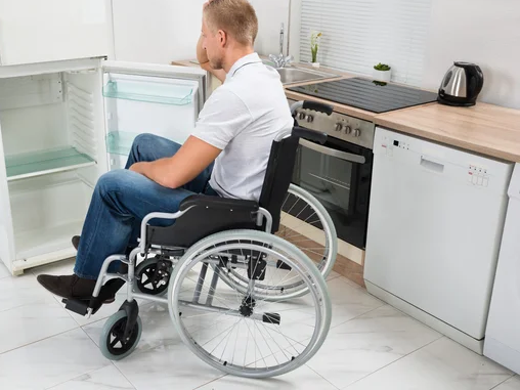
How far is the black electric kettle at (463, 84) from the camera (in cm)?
245.9
